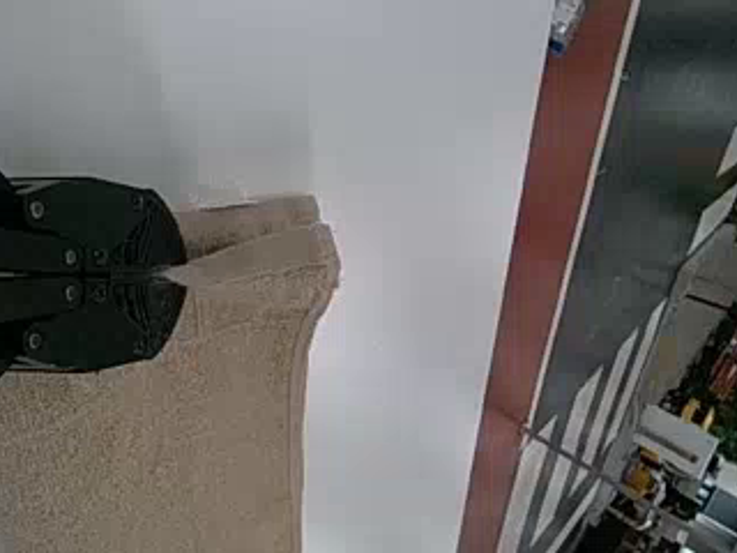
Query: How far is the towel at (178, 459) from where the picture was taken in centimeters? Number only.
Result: 27
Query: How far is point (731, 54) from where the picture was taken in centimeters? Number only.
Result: 407
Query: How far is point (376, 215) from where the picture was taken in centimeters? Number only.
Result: 32
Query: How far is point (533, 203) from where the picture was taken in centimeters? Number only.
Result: 247
